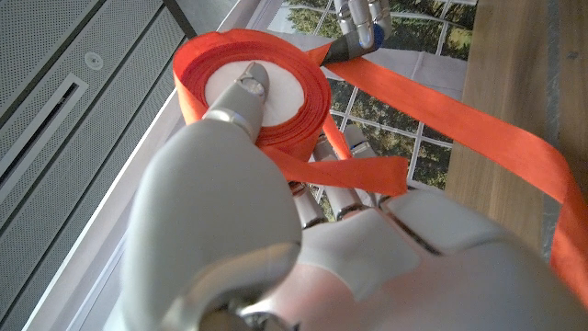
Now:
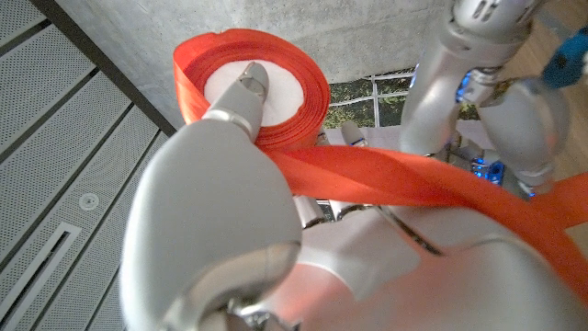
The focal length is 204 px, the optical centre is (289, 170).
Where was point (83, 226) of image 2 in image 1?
[89, 84]
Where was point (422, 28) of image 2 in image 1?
out of view
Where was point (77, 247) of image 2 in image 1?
[85, 104]
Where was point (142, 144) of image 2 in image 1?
[145, 16]
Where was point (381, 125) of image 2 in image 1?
hidden
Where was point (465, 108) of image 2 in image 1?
[459, 46]
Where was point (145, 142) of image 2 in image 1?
[148, 14]
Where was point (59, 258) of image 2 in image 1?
[69, 108]
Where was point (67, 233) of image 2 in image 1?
[76, 86]
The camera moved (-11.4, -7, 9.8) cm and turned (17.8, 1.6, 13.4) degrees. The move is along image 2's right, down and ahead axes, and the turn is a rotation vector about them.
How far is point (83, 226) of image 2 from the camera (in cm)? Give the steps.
In image 1: (89, 84)
Lens distortion: small, but non-square pixels can throw off triangulation
Depth ≈ 93.9 cm
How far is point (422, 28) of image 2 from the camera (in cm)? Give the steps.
In image 1: out of view, so can't triangulate
Depth ≈ 73.7 cm
